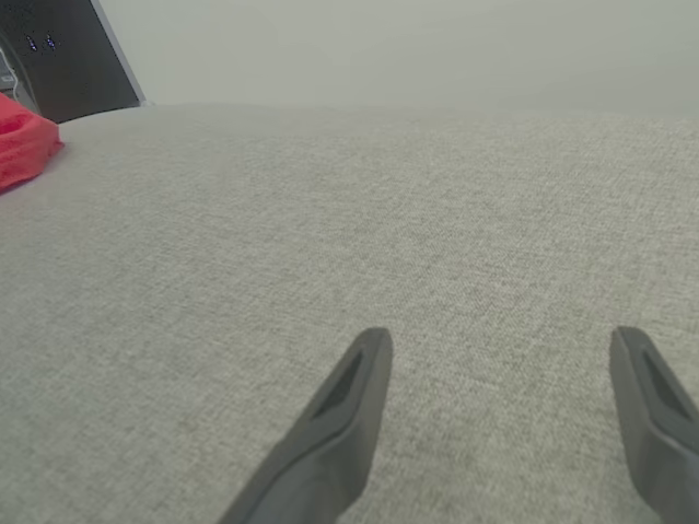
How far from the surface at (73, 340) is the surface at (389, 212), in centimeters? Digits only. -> 10.5
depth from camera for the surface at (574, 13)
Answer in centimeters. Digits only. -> 52.8
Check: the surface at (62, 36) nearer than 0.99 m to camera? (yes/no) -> no
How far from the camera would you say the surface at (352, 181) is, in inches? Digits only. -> 9.4
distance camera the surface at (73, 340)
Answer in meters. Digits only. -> 0.181
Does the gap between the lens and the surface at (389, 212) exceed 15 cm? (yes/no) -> yes
